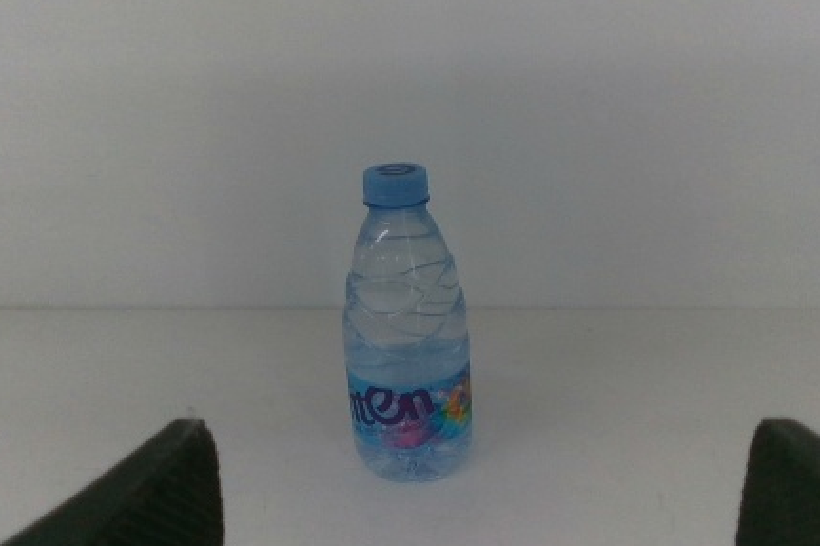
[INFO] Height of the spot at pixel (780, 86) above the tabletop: 167mm
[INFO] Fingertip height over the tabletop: 199mm
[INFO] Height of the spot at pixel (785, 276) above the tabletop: 30mm
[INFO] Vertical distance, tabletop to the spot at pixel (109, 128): 145mm
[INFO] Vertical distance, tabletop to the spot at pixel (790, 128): 138mm
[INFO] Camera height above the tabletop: 272mm
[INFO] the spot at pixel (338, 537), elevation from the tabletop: 0mm
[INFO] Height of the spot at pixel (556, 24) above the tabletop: 211mm
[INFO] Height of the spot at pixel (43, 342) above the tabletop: 0mm
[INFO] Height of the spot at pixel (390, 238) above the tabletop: 133mm
